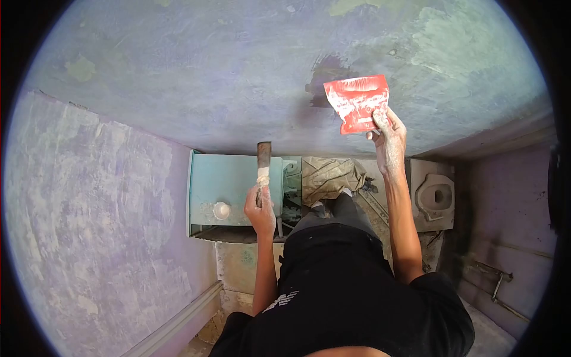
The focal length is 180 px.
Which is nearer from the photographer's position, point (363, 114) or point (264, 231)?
point (363, 114)

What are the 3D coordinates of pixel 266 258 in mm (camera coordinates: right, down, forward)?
(-43, 177, 434)

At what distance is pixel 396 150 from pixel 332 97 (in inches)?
6.13

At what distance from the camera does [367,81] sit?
279mm

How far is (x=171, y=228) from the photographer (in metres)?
0.994

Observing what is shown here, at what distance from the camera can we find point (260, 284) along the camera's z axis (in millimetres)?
421

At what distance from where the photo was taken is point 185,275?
1.072 metres

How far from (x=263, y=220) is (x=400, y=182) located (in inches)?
12.14

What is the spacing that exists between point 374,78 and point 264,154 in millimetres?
285

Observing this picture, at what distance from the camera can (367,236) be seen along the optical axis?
1.576ft

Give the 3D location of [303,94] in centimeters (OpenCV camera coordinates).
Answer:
(6.2, -29.1, 51.5)

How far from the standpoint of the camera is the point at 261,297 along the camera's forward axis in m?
0.416

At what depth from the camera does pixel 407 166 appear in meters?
1.283

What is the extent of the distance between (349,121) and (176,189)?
112.7cm

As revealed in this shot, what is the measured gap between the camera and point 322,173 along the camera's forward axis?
145.5 centimetres

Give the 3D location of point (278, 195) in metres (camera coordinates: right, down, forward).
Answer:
(-0.030, 0.043, 1.030)

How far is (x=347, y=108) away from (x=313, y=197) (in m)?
1.149

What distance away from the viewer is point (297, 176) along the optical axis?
147.2 cm

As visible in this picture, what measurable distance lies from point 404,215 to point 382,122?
189 millimetres
